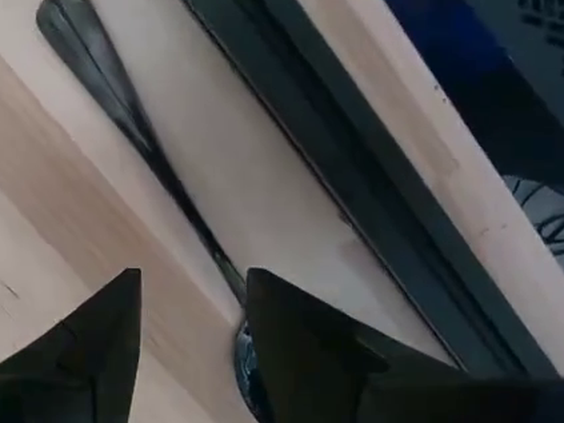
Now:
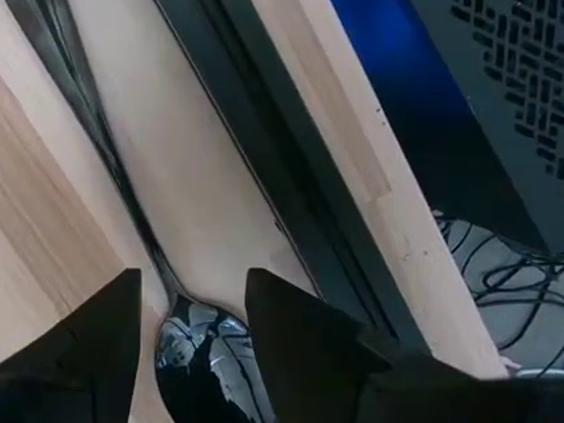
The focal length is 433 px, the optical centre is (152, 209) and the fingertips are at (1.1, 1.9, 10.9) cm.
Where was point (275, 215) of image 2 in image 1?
[339, 206]
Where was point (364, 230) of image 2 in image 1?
[437, 209]
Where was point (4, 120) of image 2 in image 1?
[51, 147]
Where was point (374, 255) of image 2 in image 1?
[450, 233]
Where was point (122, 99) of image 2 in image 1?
[160, 99]
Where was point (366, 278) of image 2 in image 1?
[443, 256]
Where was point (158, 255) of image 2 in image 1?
[227, 267]
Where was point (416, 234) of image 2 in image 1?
[492, 209]
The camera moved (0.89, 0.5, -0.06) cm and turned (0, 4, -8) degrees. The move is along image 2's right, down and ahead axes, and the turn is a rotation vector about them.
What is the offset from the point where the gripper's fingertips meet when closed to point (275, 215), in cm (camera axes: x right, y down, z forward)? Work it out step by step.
Match in image 1: (339, 206)
Lens distortion: small
With the camera's turn undone = (339, 206) rotated by (0, -4, 8) degrees = (303, 229)
Parallax in x = 303 − 275 = 28 px
Pixels from centre = 303 − 152 = 151 px
Depth = (focal length × move right − pixels from centre × move ahead) / parallax = (433 × 0.89 − 151 × (-0.06)) / 28 = (385.37 − (-9.06)) / 28 = 394.43 / 28 = 14.1 cm
Right of the camera = (x − centre x) × depth / focal length = (275 − 152) × 14.1 / 433 = 4.0 cm
Down from the camera = (y − centre y) × depth / focal length = (215 − 209) × 14.1 / 433 = 0.2 cm
From the fingertips = (right, down, depth) − fingertips = (4.0, 0.2, 14.1) − (1.1, 1.9, 10.9) = (2.9, -1.7, 3.2) cm
If I closed now, would that point be between the fingertips? no
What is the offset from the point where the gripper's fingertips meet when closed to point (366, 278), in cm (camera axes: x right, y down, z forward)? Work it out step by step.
Match in image 1: (443, 256)
Lens distortion: small, but the point shifts too little to triangulate reliably
Estimated depth ≈ 12.7 cm
Right of the camera = (x − centre x) × depth / focal length = (366 − 152) × 12.7 / 433 = 6.3 cm
Down from the camera = (y − centre y) × depth / focal length = (278 − 209) × 12.7 / 433 = 2.0 cm
From the fingertips = (right, down, depth) − fingertips = (6.3, 2.0, 12.7) − (1.1, 1.9, 10.9) = (5.2, 0.1, 1.8) cm
If I closed now, would that point be between the fingertips? no
